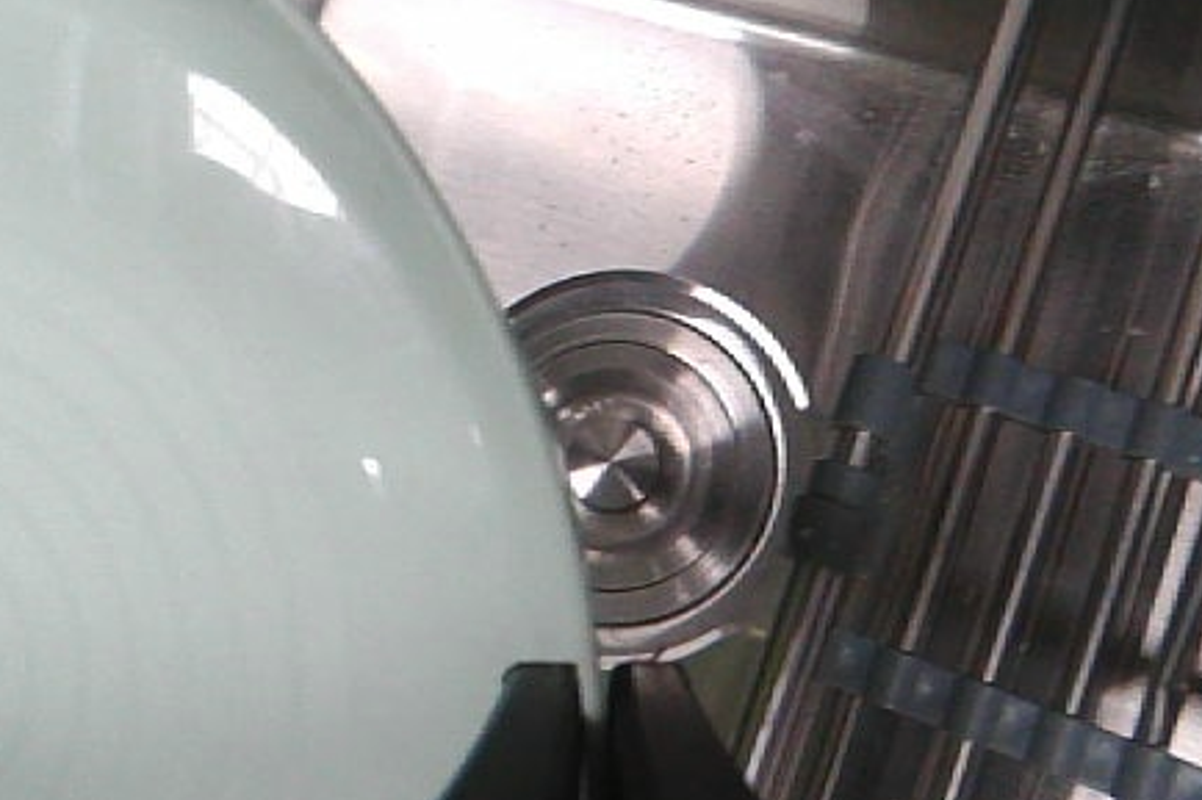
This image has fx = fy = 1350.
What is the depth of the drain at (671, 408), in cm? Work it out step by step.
Actual size ~ 12.6 cm
Edge pixels: (633, 271), (728, 613)
Size in pixels = sqrt((728 - 633)**2 + (613 - 271)**2) = 355 px
Distance from the camera = focal length * actual size / size in pixels = 1350 * 12.6 / 355 = 47.9 cm
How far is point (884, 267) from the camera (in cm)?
46.2
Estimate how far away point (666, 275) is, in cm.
48.3
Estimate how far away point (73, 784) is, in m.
0.149
